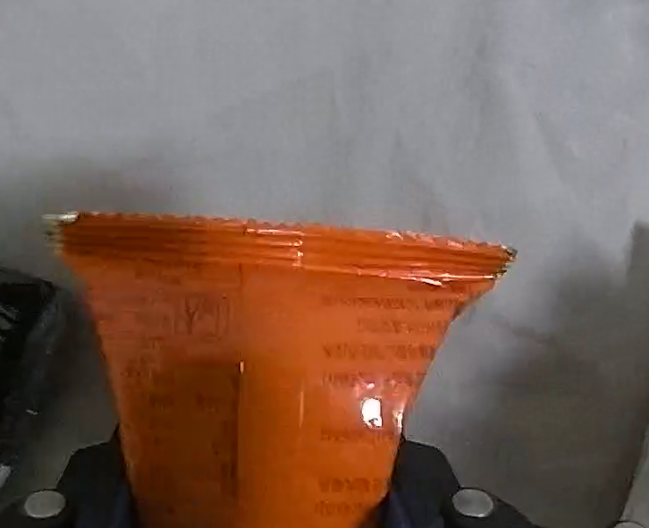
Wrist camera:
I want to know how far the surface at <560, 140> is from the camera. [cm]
12.2

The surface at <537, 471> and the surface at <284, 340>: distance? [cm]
10.2

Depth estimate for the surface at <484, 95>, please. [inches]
4.6

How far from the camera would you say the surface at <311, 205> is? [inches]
4.5

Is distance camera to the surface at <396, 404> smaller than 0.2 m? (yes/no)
yes

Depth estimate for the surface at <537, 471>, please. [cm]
13.6

